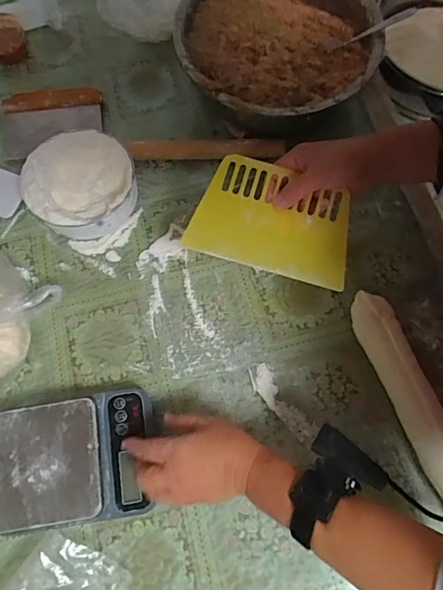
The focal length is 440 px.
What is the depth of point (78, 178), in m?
0.550
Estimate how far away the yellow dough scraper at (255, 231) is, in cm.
46.9
